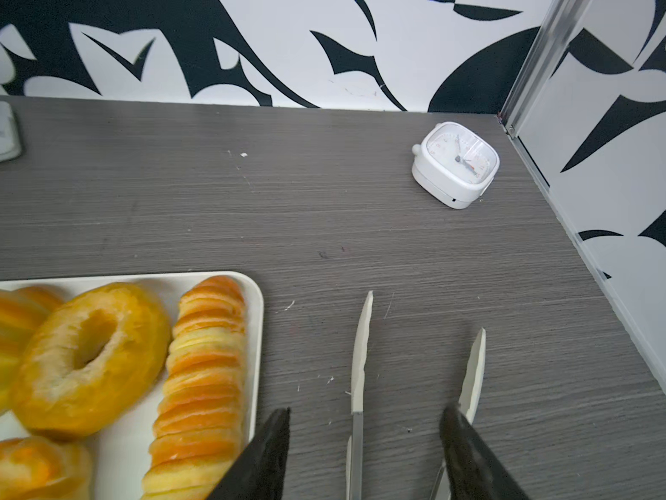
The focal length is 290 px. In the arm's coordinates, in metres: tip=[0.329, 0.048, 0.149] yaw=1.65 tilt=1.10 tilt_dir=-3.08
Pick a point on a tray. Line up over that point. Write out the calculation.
Tray: pixel (253, 310)
Where the gripper would land: (356, 454)
Offset right in the image ≈ -0.090 m
Offset up in the image ≈ 0.098 m
Image right, in the arm's axes = (cos(yaw), sin(yaw)) = (cos(1.65), sin(1.65)) = (-0.079, 0.997)
Image up, in the arm's axes = (-sin(yaw), cos(yaw)) = (-0.997, -0.079)
Move = offset right × image right + offset up × image up = -0.090 × (-0.079, 0.997) + 0.098 × (-0.997, -0.079) = (-0.091, -0.097) m
New position = tip + move = (0.329, 0.048) + (-0.091, -0.097) = (0.238, -0.049) m
Distance to move = √((-0.091)² + (-0.097)²) = 0.133 m
Lined up before moving (within 0.02 m)? 0.133 ≥ 0.02, so no
